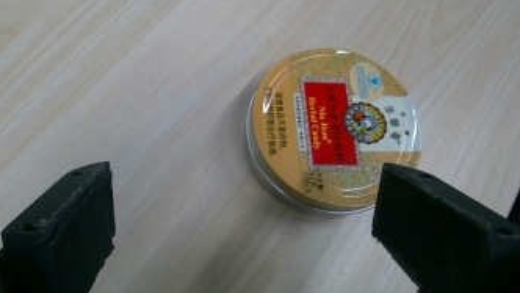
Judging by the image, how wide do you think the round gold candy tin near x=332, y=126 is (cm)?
approximately 7.0 cm

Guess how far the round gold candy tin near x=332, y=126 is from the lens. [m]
approximately 0.136 m

